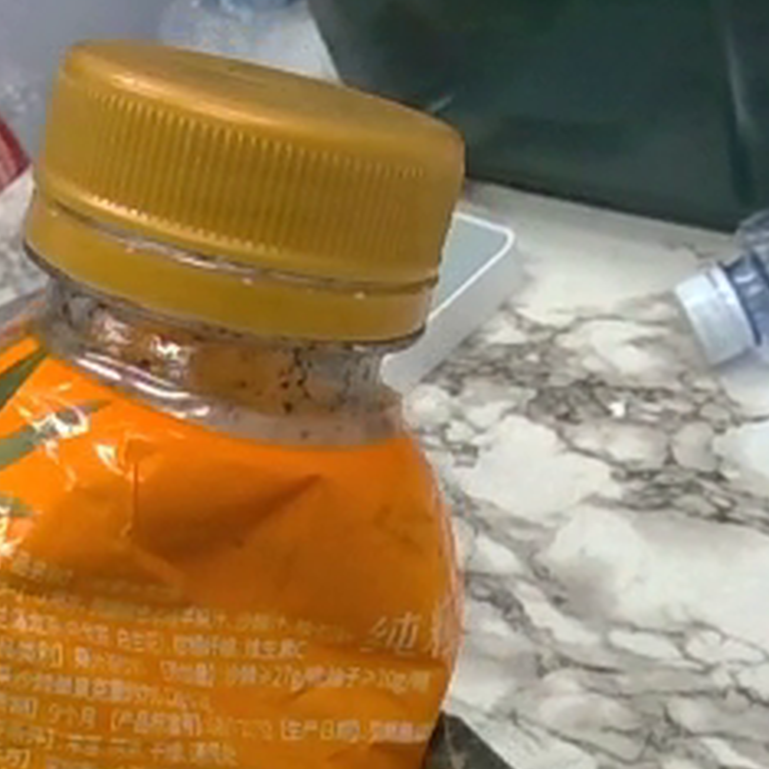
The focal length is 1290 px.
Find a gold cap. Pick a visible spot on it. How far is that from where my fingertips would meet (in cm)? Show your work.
Where the fingertips would meet: at (162, 747), depth ≈ 14.9 cm
Gold cap: at (214, 191), depth ≈ 10.4 cm
Forward = object depth - fingertip depth = 10.4 - 14.9 = -4.5 cm
Right of the fingertips ≈ 0.6 cm
Down from the fingertips ≈ -5.1 cm
Straight-line distance = sqrt(forward^2 + right^2 + down^2) = sqrt((-4.5)^2 + 0.6^2 + (-5.1)^2) = 6.8 cm
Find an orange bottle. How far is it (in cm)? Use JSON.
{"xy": [148, 584], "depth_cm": 11.3}
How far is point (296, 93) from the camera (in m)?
0.114
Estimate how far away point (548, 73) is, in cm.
50.6
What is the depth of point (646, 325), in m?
0.503
